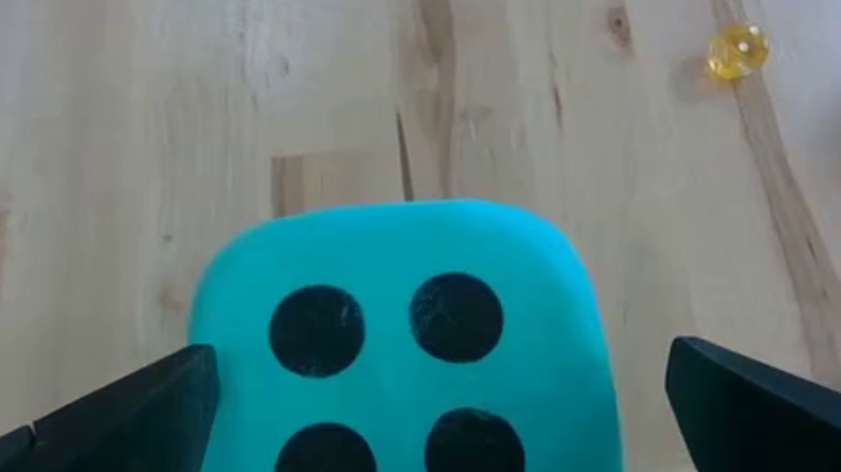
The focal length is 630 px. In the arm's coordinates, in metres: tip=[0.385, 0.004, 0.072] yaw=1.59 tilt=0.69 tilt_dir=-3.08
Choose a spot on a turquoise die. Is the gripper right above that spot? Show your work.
Turquoise die: pixel (406, 400)
Spot straight below the gripper: (457, 379)
Offset right in the picture ≈ -0.009 m
Offset up in the picture ≈ -0.004 m
Picture right, in the arm's axes = (cos(yaw), sin(yaw)) = (cos(1.59), sin(1.59)) = (-0.019, 1.000)
Picture up, in the arm's axes = (-sin(yaw), cos(yaw)) = (-1.000, -0.019)
Move = offset right × picture right + offset up × picture up = -0.009 × (-0.019, 1.000) + (-0.004) × (-1.000, -0.019) = (0.004, -0.009) m
Target = tip + move = (0.385, 0.004) + (0.004, -0.009) = (0.389, -0.005) m
Length of the move = √(0.004² + (-0.009)²) = 0.010 m
Lined up (within 0.02 m)? 0.010 < 0.02, so yes
